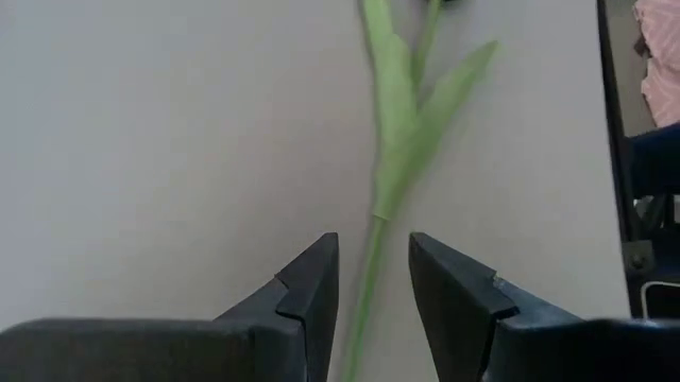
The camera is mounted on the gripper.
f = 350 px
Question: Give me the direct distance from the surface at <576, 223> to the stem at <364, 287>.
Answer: 11.9 centimetres

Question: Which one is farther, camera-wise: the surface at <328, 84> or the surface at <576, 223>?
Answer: the surface at <576, 223>

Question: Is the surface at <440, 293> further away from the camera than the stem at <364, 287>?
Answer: no

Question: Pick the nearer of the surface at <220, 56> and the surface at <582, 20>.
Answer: the surface at <220, 56>

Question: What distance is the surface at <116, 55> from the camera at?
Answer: 12.2 centimetres

